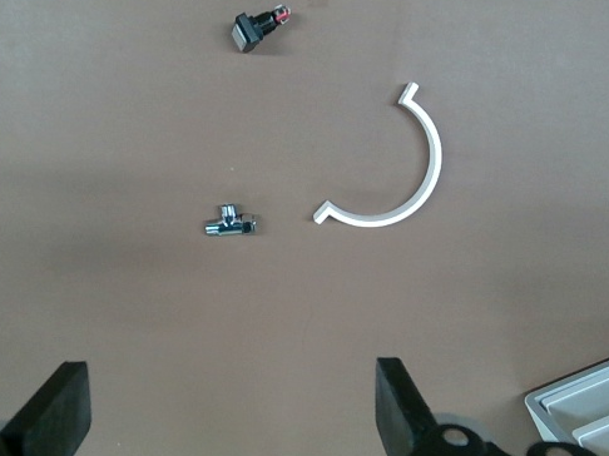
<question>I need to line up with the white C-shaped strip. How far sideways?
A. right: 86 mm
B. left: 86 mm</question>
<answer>A</answer>
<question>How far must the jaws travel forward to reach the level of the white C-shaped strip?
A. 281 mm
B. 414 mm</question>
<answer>B</answer>
